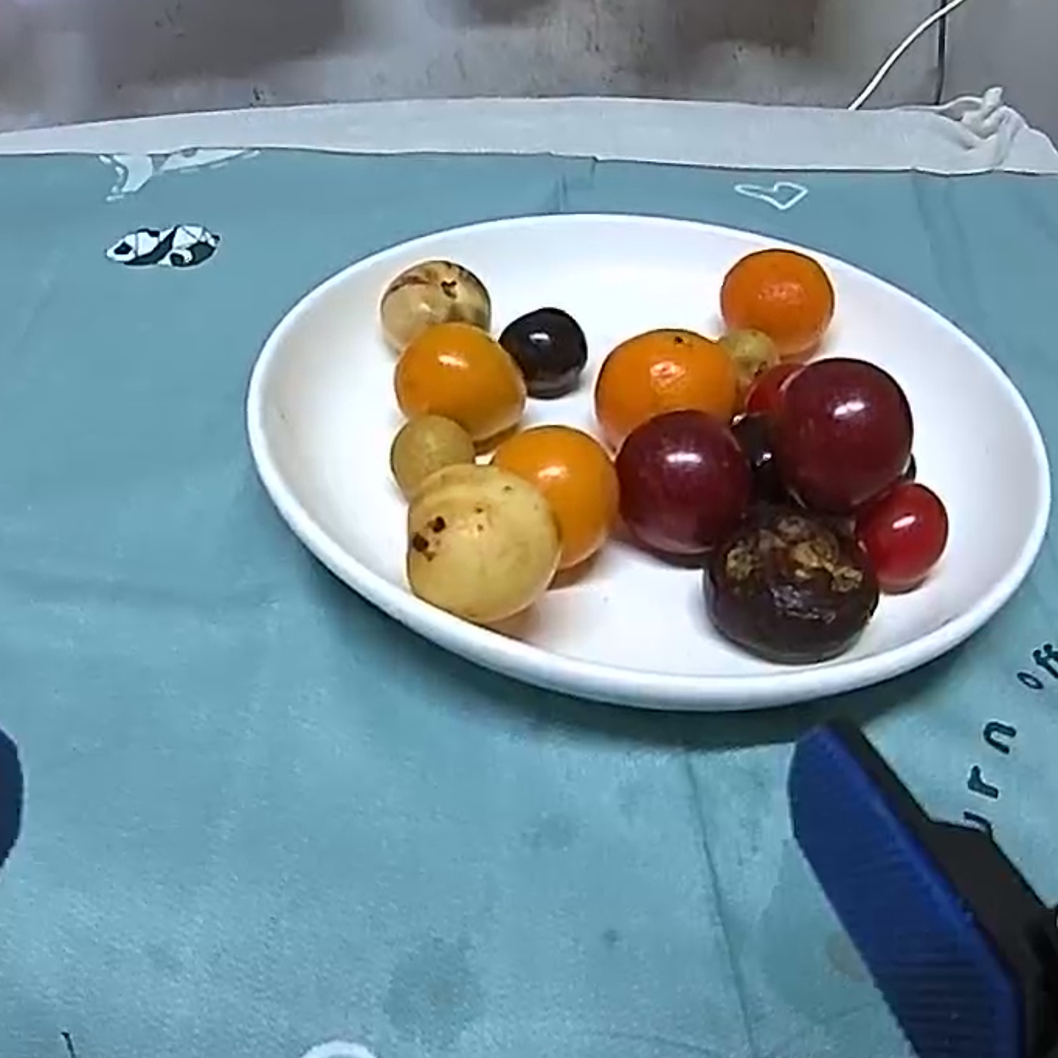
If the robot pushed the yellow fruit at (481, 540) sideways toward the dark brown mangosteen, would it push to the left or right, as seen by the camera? Right.
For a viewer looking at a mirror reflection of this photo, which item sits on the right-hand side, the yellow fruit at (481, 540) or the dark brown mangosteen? The yellow fruit.
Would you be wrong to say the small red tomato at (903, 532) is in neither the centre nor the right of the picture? Yes.
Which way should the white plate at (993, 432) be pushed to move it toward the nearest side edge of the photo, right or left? Right.
